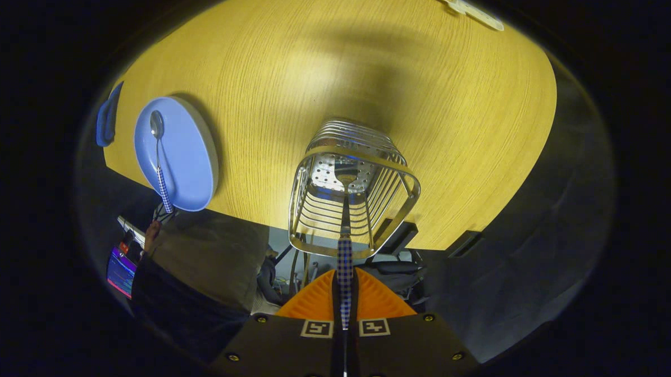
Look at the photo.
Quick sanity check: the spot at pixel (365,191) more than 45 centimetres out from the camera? No.
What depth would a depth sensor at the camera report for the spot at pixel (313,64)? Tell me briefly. Looks like 14.2 centimetres.
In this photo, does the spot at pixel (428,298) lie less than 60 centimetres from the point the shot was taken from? No.
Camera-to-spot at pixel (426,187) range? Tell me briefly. Close to 22.4 centimetres.
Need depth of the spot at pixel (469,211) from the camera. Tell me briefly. Looks like 24.7 centimetres.
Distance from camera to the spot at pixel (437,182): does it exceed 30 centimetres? No.
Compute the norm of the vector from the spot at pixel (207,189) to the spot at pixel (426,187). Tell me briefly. Estimated: 31.6 centimetres.
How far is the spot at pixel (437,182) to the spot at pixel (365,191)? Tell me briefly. Estimated: 10.0 centimetres.
